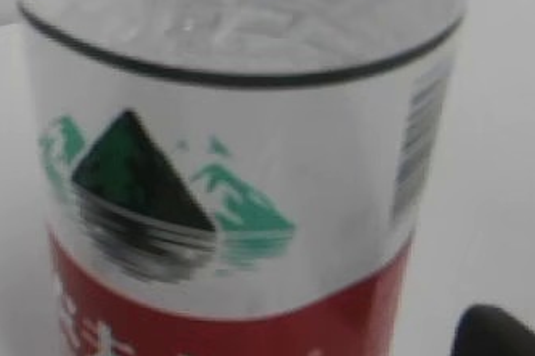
What distance is the bottle at <245, 337> from the robot's fingertips? -> 14 millimetres
